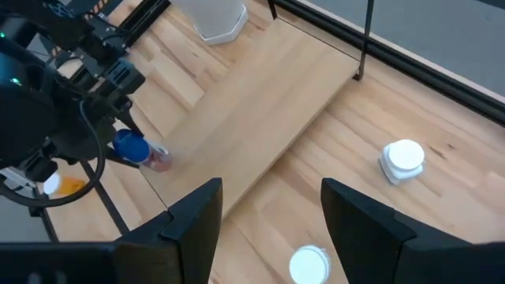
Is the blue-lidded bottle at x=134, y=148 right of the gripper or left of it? left
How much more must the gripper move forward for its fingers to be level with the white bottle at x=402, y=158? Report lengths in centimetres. 20.0
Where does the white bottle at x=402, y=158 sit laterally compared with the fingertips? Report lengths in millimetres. 181 right
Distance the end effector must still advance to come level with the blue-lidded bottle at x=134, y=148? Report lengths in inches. 10.2
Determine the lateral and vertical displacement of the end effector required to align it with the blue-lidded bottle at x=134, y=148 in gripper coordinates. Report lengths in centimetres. 18.4 left, 8.5 down
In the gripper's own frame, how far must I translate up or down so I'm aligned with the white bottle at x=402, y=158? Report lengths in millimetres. 74 down
